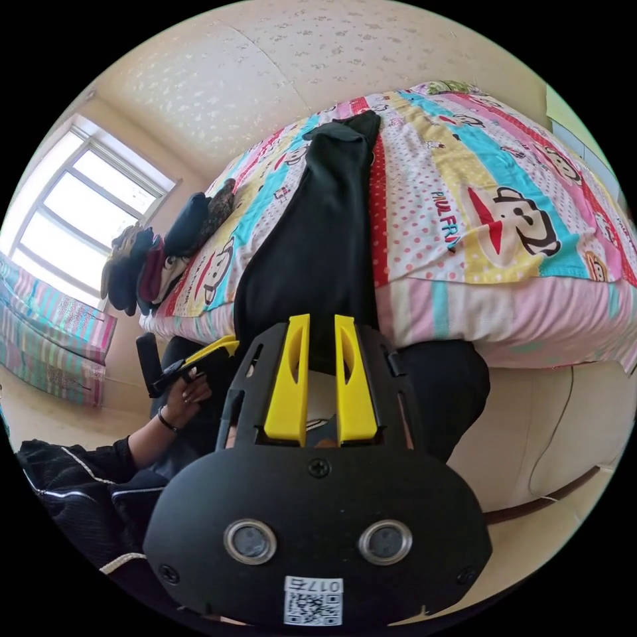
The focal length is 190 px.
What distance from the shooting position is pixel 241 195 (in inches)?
27.09

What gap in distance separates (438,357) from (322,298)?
0.608 ft

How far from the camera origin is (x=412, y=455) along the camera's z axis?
45mm

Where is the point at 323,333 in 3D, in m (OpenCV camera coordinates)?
(0.007, 0.014, 0.268)

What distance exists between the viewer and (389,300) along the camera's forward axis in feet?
0.805

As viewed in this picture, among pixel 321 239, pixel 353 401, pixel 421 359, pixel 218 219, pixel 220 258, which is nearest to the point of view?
pixel 353 401

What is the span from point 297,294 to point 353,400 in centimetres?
24.9

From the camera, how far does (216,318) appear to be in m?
0.437

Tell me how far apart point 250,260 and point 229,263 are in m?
0.128

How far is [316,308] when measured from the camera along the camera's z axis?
27.8 centimetres

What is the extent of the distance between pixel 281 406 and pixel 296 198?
0.529 meters

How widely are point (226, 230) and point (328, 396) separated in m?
0.929

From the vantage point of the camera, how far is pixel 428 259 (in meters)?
0.219

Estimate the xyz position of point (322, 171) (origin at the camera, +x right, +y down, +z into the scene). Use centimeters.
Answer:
(1.3, -43.9, 43.2)

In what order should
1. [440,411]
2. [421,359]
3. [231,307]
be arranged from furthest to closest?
[231,307], [421,359], [440,411]

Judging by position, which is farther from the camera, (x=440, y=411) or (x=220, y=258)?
(x=220, y=258)

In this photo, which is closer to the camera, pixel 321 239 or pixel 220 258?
pixel 321 239

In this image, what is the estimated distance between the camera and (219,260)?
0.516 meters

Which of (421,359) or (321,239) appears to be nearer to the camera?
(421,359)

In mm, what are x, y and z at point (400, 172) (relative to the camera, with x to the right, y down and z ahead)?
(188, -347, 317)

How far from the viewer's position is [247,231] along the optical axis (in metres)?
0.497

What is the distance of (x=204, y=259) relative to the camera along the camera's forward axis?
23.46 inches

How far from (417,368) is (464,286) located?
4.95 inches
